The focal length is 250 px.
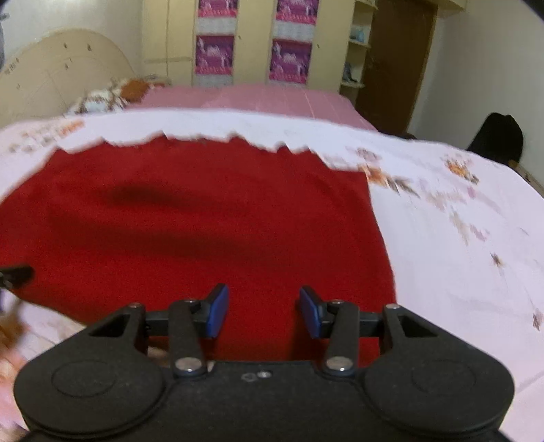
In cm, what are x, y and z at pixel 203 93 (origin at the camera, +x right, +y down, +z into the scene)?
(-50.6, -95.9, 169.1)

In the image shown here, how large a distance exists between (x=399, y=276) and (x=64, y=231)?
0.301m

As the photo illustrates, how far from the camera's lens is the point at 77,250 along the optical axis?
0.539ft

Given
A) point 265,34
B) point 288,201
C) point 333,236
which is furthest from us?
point 265,34

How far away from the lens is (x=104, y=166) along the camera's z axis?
0.255 metres

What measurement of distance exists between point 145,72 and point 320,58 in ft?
6.017

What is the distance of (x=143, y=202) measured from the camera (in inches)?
8.04

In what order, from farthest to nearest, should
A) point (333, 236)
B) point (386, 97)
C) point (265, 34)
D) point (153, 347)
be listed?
point (386, 97) → point (265, 34) → point (333, 236) → point (153, 347)

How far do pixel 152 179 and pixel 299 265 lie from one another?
6.19 inches

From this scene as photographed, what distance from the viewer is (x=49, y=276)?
141mm

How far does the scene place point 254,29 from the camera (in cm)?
193.2

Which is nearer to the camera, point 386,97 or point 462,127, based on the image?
point 462,127

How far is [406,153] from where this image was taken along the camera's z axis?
0.419 metres

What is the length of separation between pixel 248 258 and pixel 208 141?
0.212 metres

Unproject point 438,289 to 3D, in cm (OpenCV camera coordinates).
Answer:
(15.4, 6.1, 19.1)

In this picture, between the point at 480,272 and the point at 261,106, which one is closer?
the point at 480,272

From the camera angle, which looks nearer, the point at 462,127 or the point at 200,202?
the point at 200,202

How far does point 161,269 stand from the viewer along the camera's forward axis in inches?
6.46

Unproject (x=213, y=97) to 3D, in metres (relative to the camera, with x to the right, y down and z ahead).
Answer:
(-0.396, -0.856, 1.573)

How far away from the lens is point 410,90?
8.589 ft

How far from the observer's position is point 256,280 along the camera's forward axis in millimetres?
150

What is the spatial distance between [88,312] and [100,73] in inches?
84.11

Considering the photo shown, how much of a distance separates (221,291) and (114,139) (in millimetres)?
385
